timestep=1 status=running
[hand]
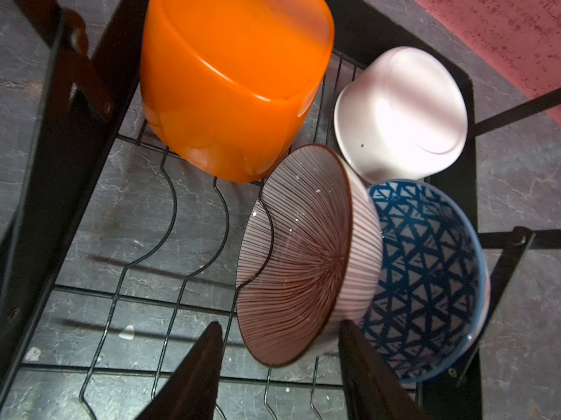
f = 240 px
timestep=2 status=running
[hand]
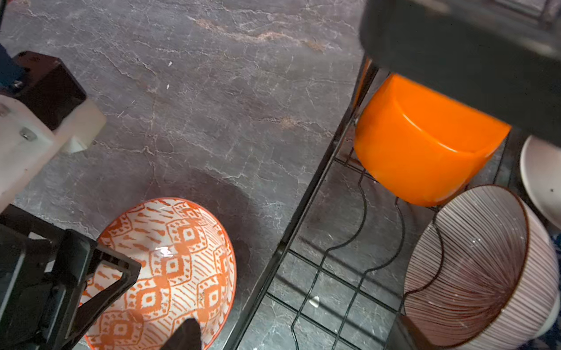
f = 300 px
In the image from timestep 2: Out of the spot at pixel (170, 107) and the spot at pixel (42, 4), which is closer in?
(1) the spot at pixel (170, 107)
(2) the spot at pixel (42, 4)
(1)
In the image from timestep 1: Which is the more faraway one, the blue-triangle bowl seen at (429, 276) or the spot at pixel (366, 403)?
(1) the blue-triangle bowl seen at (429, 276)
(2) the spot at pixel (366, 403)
(1)
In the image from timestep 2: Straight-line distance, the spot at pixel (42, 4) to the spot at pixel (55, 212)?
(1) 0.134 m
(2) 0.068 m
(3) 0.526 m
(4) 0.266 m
(4)
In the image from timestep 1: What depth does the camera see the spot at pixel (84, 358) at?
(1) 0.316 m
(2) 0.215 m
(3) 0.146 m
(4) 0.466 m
(3)
